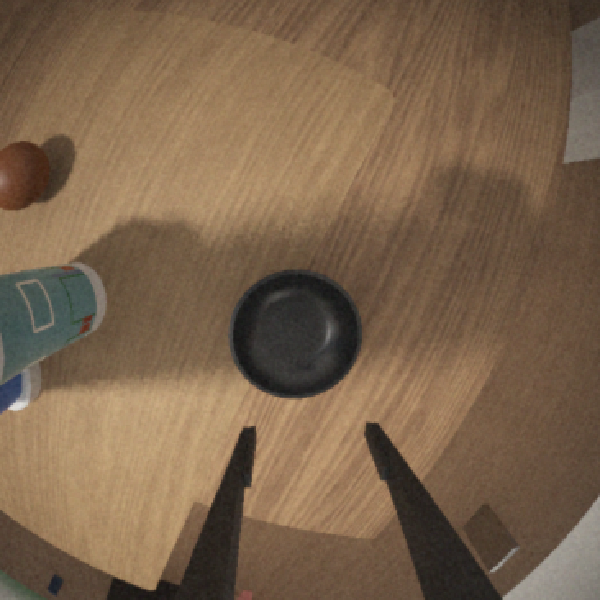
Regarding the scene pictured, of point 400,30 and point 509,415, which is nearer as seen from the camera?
point 400,30

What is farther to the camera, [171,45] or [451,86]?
[451,86]

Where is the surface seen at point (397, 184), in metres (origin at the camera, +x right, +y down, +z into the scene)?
(0.073, -0.088, 0.211)

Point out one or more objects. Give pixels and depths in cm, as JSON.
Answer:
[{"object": "ball", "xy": [17, 176], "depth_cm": 13.7}, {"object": "bowl", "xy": [295, 333], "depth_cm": 21.8}]

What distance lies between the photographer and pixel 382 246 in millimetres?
218

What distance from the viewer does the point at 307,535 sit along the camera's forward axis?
1307 mm

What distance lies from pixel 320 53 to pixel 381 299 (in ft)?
0.674

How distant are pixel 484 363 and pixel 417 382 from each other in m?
0.073

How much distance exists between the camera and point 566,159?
2.666 ft

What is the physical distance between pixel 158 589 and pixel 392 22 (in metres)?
2.656

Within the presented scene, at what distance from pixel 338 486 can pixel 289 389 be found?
12.9 centimetres

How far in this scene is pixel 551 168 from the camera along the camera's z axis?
0.218m

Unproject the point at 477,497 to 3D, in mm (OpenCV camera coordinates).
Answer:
(1148, 1198, 1393)

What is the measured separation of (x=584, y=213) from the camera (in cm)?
115.4

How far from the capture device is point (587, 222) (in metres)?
1.163

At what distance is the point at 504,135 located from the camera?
0.210m

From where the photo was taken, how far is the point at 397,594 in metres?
1.553
